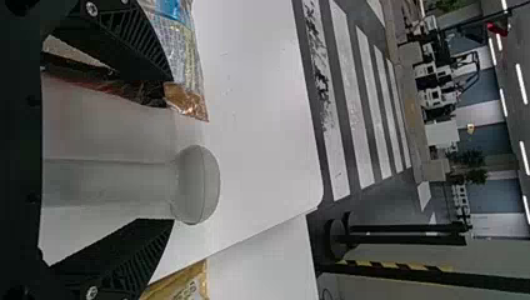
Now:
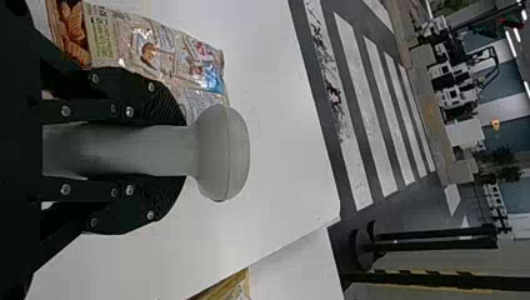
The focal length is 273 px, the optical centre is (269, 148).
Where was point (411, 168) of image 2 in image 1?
[389, 163]
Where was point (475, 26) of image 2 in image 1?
[463, 29]
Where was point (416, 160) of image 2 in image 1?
[395, 156]
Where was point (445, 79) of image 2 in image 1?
[429, 79]
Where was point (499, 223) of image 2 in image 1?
[462, 221]
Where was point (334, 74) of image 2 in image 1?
[323, 61]
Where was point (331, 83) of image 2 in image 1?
[320, 69]
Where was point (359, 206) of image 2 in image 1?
[336, 197]
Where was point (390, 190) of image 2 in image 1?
[367, 183]
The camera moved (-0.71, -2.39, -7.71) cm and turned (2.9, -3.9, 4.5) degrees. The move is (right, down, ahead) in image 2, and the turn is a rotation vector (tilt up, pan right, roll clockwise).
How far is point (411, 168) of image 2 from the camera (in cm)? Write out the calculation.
In image 1: (389, 163)
Lens distortion: small
Without the rotation = (389, 163) rotated by (-2.9, 3.9, -4.5) degrees = (414, 167)
Shift in x = 414 - 411 = 3 px, too small to triangulate
Estimated depth ~ 410.1 cm
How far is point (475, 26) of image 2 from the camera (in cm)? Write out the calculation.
In image 1: (463, 29)
Lens distortion: small
Without the rotation = (463, 29) rotated by (-2.9, 3.9, -4.5) degrees = (478, 24)
Shift in x = 478 - 475 = 3 px, too small to triangulate
Estimated depth ~ 514.5 cm
